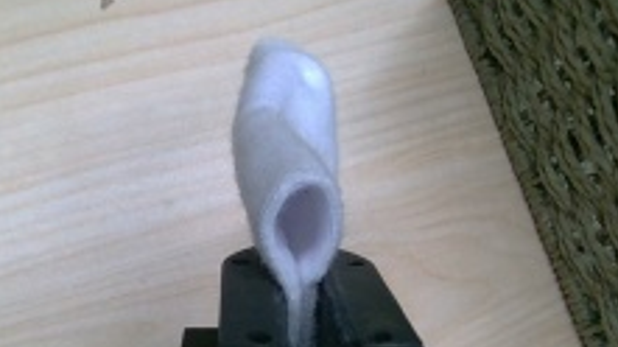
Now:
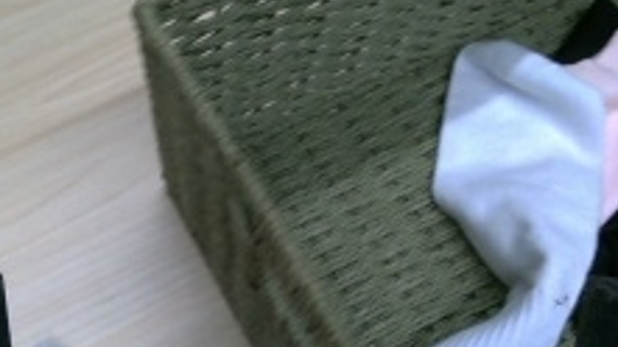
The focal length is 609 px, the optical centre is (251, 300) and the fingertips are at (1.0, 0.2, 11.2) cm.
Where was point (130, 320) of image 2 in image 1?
[384, 150]
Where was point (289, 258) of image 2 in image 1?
out of view
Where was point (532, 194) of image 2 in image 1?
out of view
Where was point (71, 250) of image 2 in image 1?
[317, 45]
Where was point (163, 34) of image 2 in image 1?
out of view
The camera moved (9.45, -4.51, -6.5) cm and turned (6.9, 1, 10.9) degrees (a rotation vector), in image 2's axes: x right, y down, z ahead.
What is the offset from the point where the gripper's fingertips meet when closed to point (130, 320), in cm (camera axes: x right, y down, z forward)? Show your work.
In image 1: (384, 150)
Lens distortion: small
With the camera's turn undone = (384, 150) rotated by (-6.9, -1, -10.9) degrees = (347, 205)
Parallax in x = 347 - 130 = 217 px
Pixels from centre = 347 - 251 = 96 px
Depth = (focal length * move right - pixels from centre * move ahead) / parallax = (609 * 9.45 - 96 * (-6.5)) / 217 = (5755.05 - (-624)) / 217 = 6379.05 / 217 = 29.4 cm
Right of the camera = (x - centre x) * depth / focal length = (130 - 251) * 29.4 / 609 = -5.8 cm
Down from the camera = (y - centre y) * depth / focal length = (320 - 300) * 29.4 / 609 = 1.0 cm
From the fingertips = (right, down, depth) - fingertips = (-5.8, 1.0, 29.4) - (1.0, 0.2, 11.2) = (-6.8, 0.8, 18.2) cm
Is that point where the fingertips would close? no
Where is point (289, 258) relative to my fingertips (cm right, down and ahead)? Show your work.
In image 1: out of view, so can't triangulate
Depth by eye ≈ 18.0 cm
Right of the camera = (x - centre x) * depth / focal length = (289 - 251) * 18.0 / 609 = 1.1 cm
Down from the camera = (y - centre y) * depth / focal length = (258 - 300) * 18.0 / 609 = -1.2 cm
From the fingertips = (right, down, depth) - fingertips = (1.1, -1.2, 18.0) - (1.0, 0.2, 11.2) = (0.1, -1.4, 6.8) cm
Is that point where the fingertips would close? no
